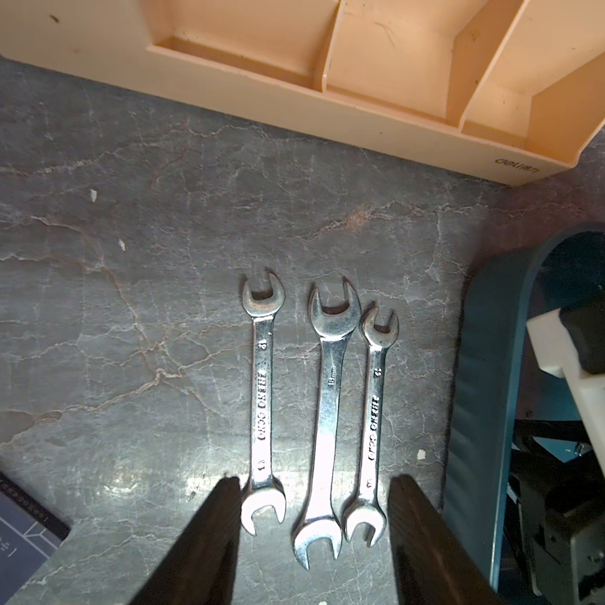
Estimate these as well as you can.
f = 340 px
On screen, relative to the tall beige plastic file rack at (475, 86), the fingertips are lower.
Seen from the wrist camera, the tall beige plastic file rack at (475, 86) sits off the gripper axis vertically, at 4 in up.
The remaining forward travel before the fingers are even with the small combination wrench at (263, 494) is 3 in.
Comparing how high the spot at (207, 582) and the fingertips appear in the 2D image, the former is lower.
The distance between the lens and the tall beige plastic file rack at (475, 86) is 7 in.
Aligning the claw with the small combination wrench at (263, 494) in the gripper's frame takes 1 in to the left and 4 in down.
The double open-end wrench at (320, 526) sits 6 in from the gripper's fingertips.
